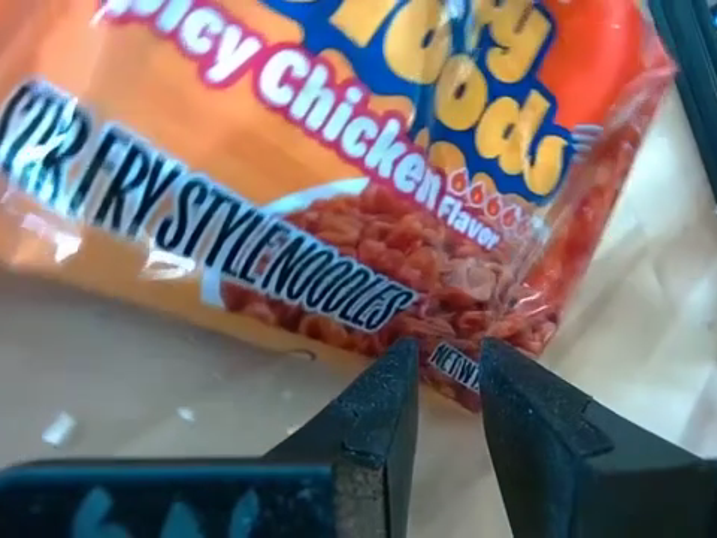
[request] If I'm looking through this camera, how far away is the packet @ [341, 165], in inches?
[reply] approximately 3.5 inches
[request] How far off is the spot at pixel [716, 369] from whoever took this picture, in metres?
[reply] approximately 0.262 metres
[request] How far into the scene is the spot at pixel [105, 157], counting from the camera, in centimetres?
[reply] approximately 7.5 centimetres
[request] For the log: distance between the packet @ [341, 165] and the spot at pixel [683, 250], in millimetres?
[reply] approximately 264 millimetres
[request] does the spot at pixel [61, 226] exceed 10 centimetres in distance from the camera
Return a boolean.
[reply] false
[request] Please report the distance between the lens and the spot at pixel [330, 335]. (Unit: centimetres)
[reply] approximately 10.2 centimetres
